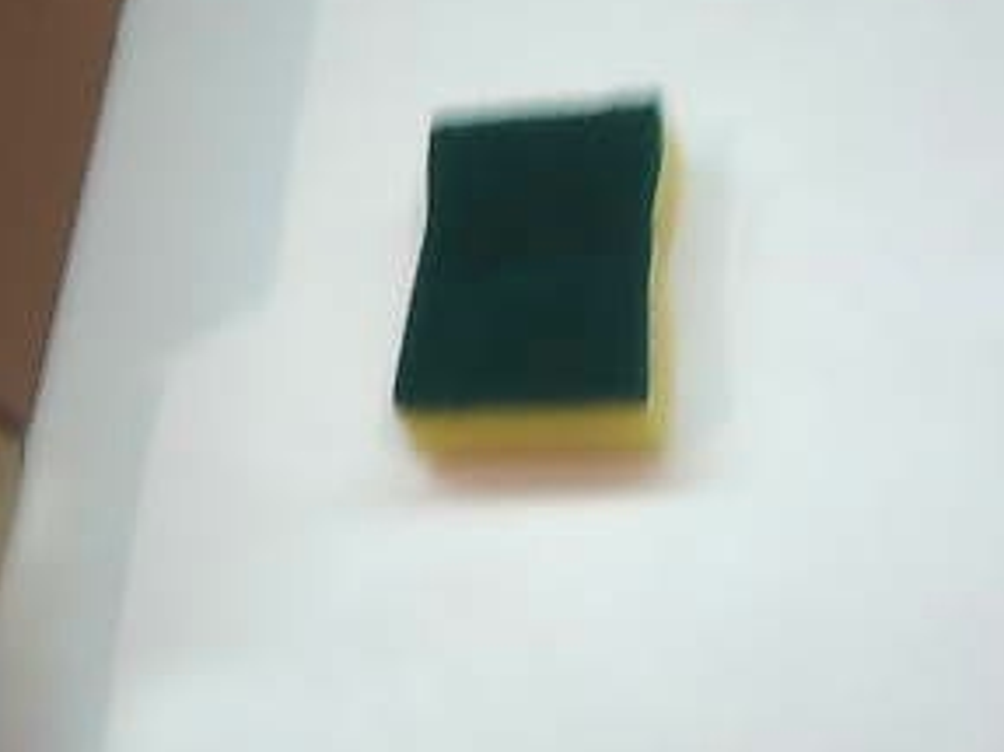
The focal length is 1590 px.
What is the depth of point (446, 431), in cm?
43.3
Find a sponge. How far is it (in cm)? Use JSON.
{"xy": [536, 323], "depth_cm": 42.8}
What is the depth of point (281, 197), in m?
0.520
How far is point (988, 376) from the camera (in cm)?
40.8
